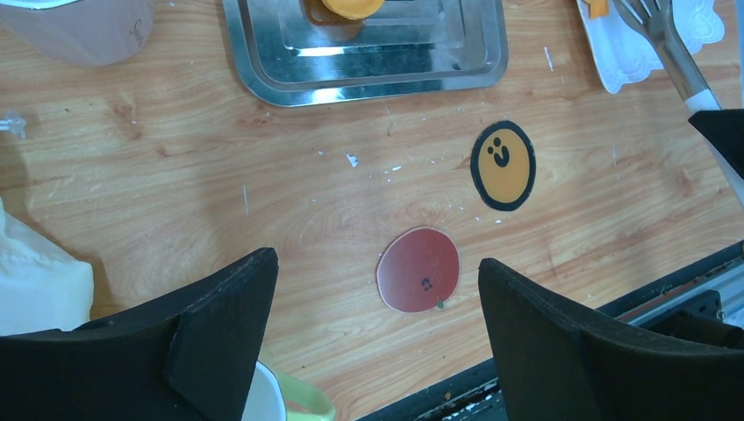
Measured at the fingertips, my distance to the green handle is 14 centimeters.
In the gripper's forward direction, the gap from the tips to the red coaster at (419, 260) measures 11 centimeters.
From the hand's current position, the red coaster is to the right.
